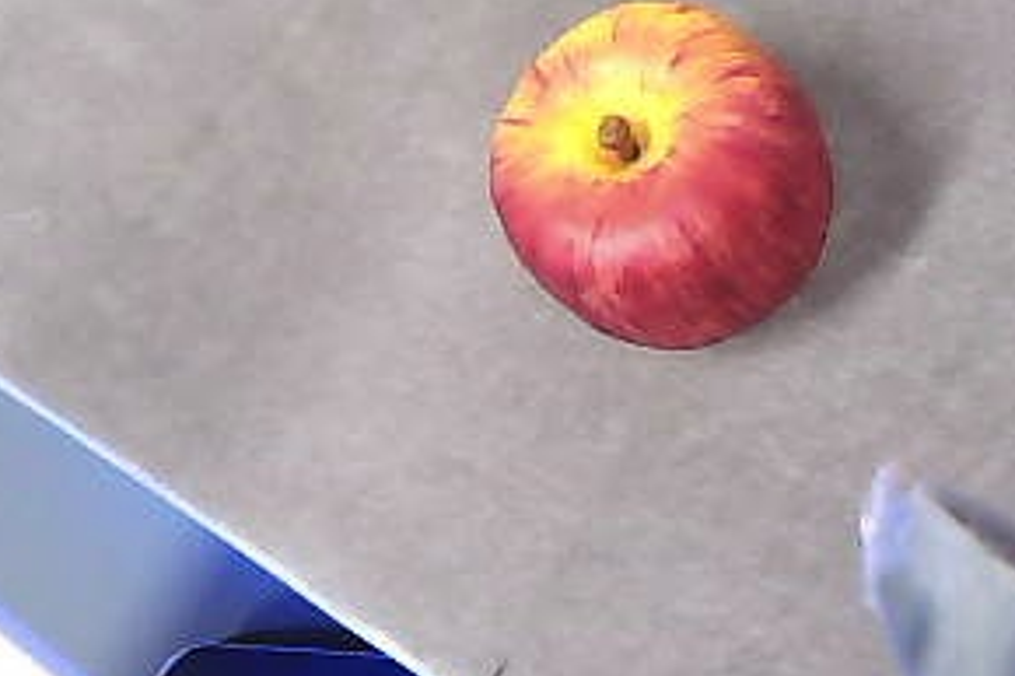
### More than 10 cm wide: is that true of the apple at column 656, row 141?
no

